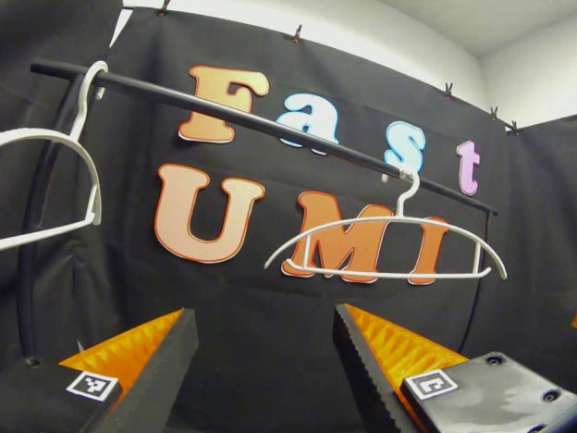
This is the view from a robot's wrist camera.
Operator: Which one is more distant from the lens: the point at (436, 35) or the point at (429, 253)?
Robot: the point at (436, 35)
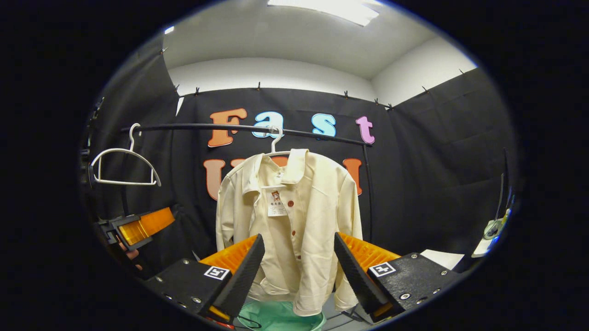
Operator: Which one is more distant from the lens: the point at (222, 77) or the point at (390, 98)?
Robot: the point at (390, 98)
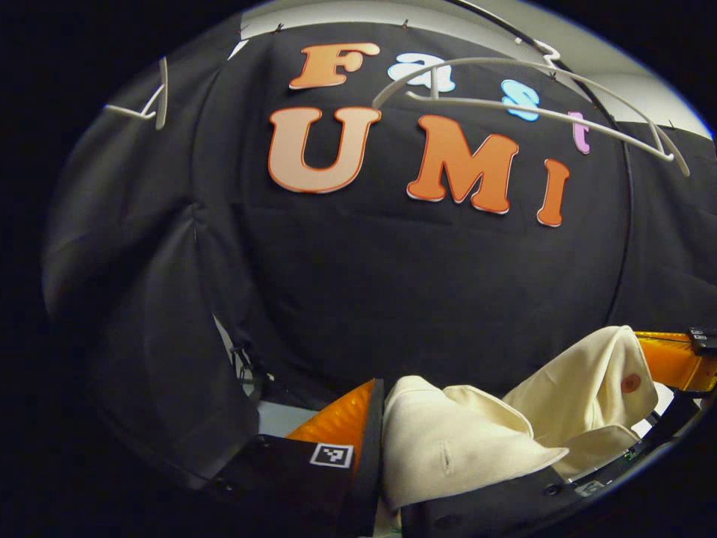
Operator: Which one is more distant from the lens: the point at (534, 306) or the point at (279, 341)?
Robot: the point at (279, 341)
